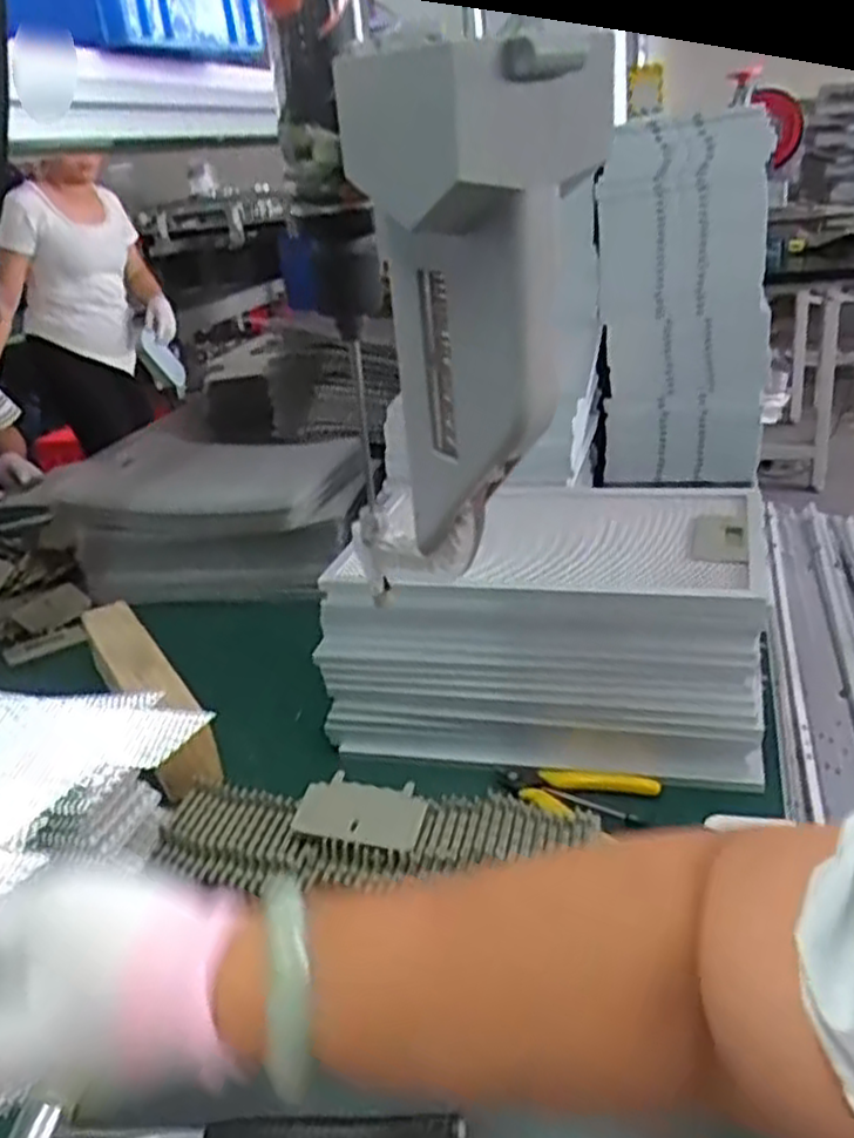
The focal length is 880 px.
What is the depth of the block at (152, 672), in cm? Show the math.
Endpoints: (103, 605), (202, 785)
Real size ≈ 18.8 cm
Size in pixels = √((202 − 103)² + (785 − 605)²) = 205 px
Depth = focal length × real size / size in pixels = 880 × 18.8 / 205 = 80.7 cm
